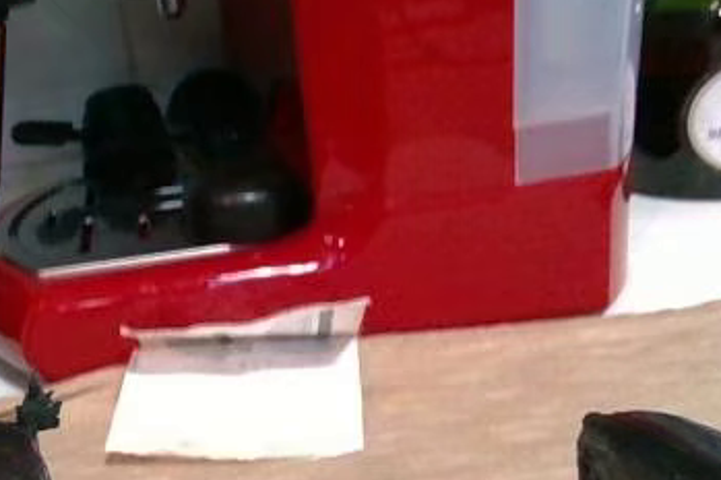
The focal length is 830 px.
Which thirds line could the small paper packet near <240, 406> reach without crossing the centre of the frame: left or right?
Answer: Left
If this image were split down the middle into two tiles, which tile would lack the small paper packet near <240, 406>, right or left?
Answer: Right
